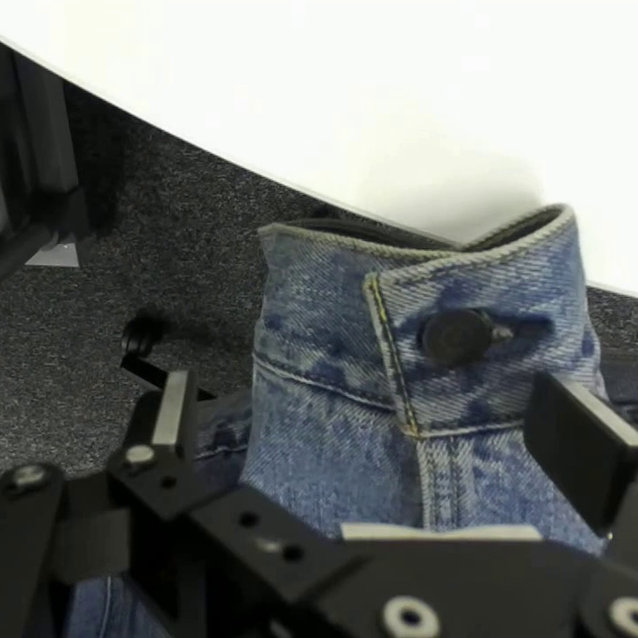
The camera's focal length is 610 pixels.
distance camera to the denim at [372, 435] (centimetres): 19.1
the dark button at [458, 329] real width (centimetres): 1.9
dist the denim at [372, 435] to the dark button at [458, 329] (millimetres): 48
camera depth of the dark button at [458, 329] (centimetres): 16.1
